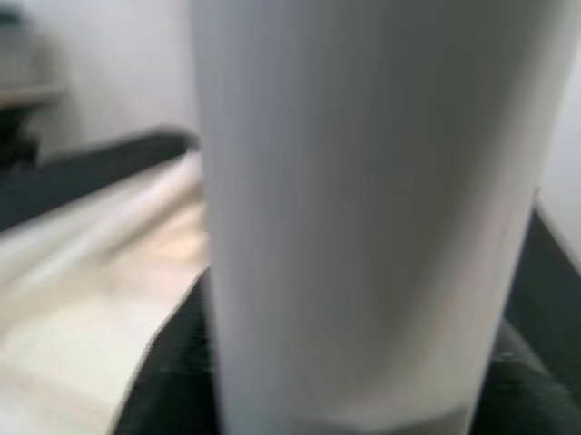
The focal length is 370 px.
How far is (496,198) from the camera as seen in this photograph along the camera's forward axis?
0.194 feet

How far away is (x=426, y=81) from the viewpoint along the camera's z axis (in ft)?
0.167

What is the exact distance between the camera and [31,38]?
81.9cm

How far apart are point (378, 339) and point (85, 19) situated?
0.950m

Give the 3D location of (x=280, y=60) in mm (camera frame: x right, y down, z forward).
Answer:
(-2, -21, 52)

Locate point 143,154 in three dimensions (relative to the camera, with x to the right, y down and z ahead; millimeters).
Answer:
(-300, -118, 742)

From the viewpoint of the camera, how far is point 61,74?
0.844m

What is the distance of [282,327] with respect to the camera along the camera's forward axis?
6.3 cm

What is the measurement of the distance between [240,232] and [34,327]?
0.932 ft

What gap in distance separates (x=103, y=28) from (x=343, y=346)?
923 millimetres

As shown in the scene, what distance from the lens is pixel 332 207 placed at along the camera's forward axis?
0.182 ft

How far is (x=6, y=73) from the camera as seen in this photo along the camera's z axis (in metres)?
0.858

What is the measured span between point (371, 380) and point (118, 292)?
29.4 centimetres

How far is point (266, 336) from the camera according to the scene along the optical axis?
64mm

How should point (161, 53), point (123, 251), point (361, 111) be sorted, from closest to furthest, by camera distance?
1. point (361, 111)
2. point (123, 251)
3. point (161, 53)

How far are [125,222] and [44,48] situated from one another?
2.242ft

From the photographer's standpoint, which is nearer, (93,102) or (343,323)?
(343,323)

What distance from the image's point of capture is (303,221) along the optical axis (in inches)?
2.24

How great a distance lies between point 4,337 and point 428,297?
30.7 centimetres

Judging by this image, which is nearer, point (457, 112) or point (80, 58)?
point (457, 112)

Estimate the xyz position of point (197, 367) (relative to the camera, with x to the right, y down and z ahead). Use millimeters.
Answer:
(-17, 27, 65)

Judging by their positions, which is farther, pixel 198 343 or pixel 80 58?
pixel 80 58

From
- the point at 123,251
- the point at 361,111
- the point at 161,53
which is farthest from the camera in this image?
the point at 161,53
